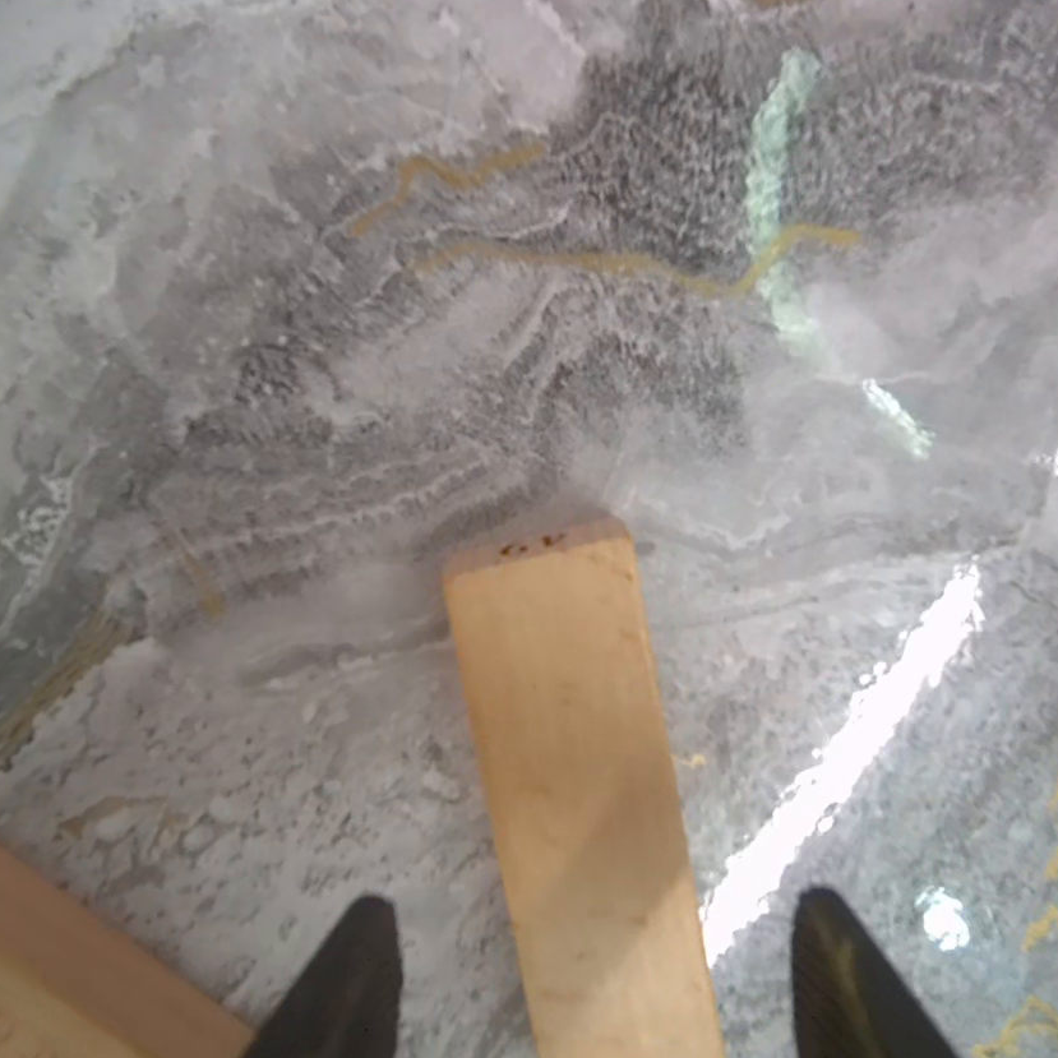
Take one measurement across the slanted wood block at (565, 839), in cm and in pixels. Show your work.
Physical size ≈ 2.4 cm
Edge pixels: (498, 853), (681, 817)
Apparent size = √((681 − 498)² + (853 − 817)²) = 187 px
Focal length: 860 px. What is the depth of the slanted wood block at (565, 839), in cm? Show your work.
Depth = focal length × physical size / apparent size = 860 × 2.4 / 187 = 11.0 cm
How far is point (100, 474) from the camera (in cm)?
11.4
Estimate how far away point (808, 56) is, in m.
0.120
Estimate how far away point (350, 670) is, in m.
0.120
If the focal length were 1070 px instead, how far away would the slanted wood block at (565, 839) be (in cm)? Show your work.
Depth = focal length × physical size / apparent size = 1070 × 2.4 / 187 = 13.7 cm
